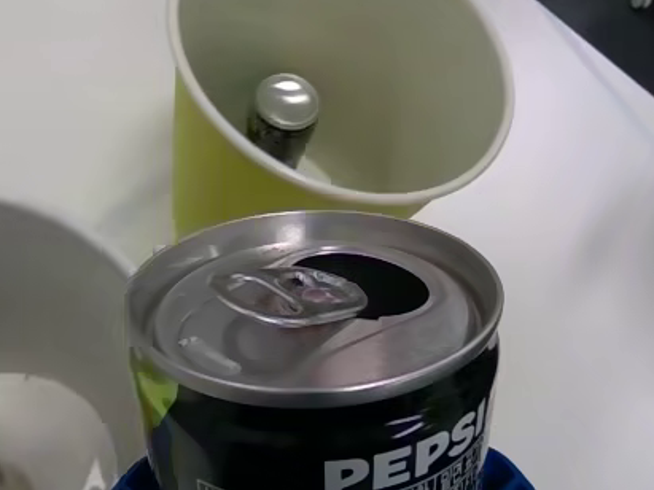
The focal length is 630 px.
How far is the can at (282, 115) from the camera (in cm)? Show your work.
True size ≈ 4.6 cm
Opposite edges: (254, 103), (312, 129)
Size in the image = √((312 - 254)² + (129 - 103)²) = 64 px
Depth = focal length × true size / size in the image = 630 × 4.6 / 64 = 45.3 cm
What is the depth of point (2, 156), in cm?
49.4
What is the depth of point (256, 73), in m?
0.492
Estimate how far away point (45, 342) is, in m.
0.443
